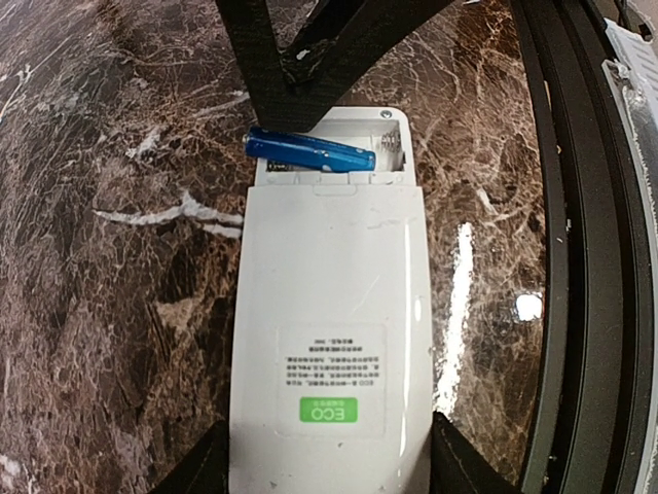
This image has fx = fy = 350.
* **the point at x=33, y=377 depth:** 10.6 centimetres
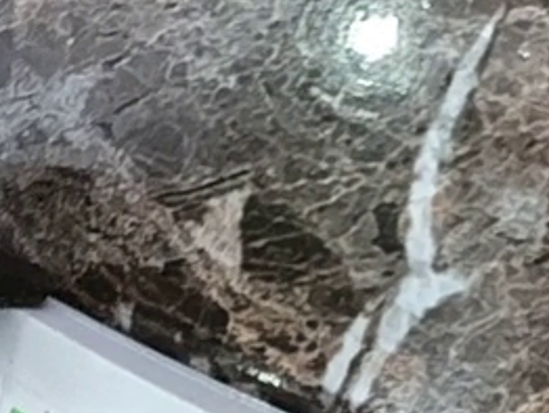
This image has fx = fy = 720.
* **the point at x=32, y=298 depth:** 14.0 centimetres
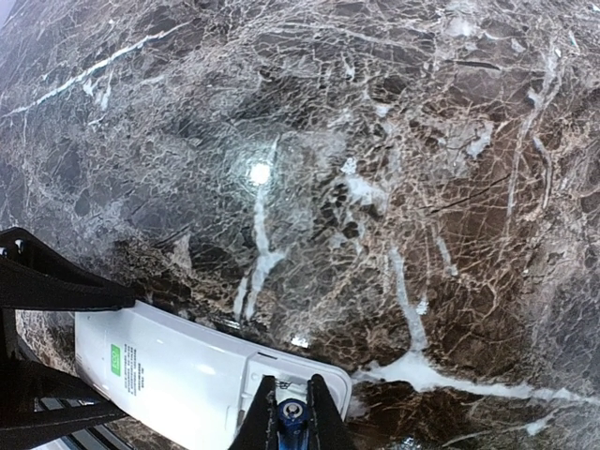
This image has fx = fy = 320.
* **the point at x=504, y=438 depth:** 8.3 centimetres
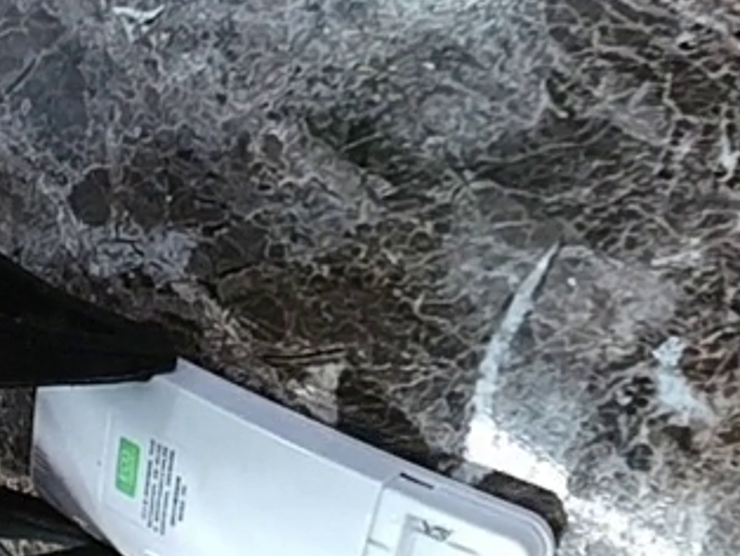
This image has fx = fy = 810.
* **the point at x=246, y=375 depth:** 19.5 centimetres
